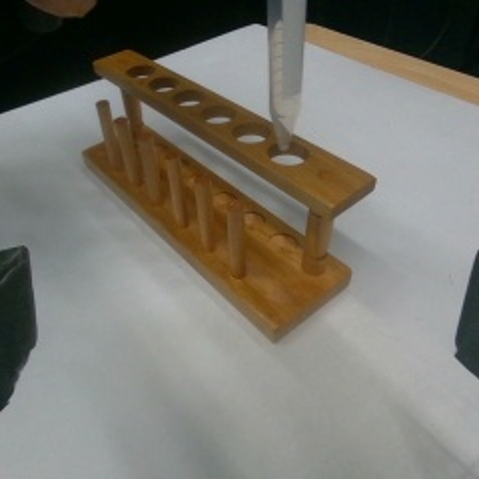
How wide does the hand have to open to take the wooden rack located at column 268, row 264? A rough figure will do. Approximately 4 in.
